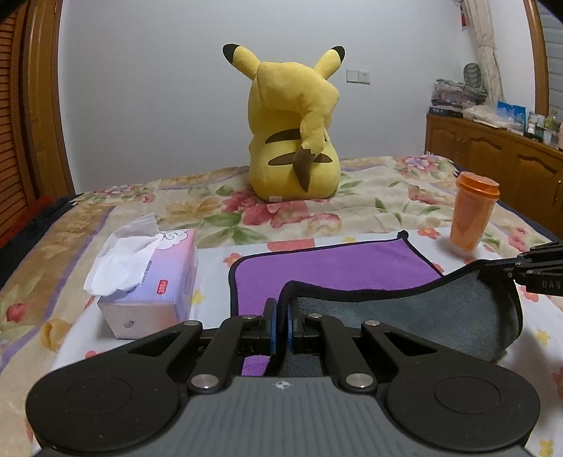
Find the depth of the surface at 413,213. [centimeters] 57.1
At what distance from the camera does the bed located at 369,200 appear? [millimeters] 624
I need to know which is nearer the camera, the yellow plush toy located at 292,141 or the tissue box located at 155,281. tissue box
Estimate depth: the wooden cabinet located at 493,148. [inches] 42.0
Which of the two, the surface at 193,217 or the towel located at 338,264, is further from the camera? surface at 193,217
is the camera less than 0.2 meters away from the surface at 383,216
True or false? False.
